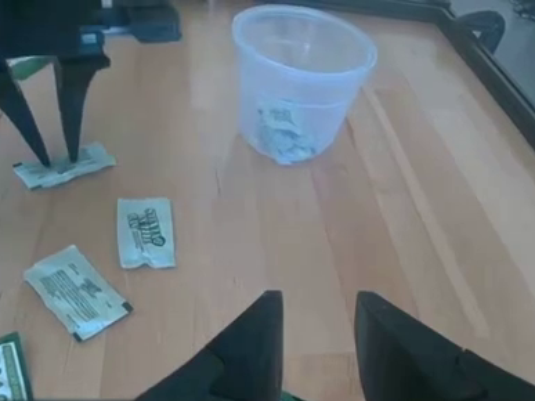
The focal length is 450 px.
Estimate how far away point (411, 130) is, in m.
0.429
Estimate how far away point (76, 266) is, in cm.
26.5
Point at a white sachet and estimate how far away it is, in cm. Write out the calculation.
Position in the image: (62, 169)
Endpoints: (21, 179), (108, 155)
Apparent span = √((108 − 21)² + (179 − 155)²) = 90 px
Actual span ≈ 6.0 cm
Depth = focal length × actual span ÷ apparent span = 450 × 6.0 ÷ 90 = 30.0 cm
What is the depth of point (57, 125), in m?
0.346
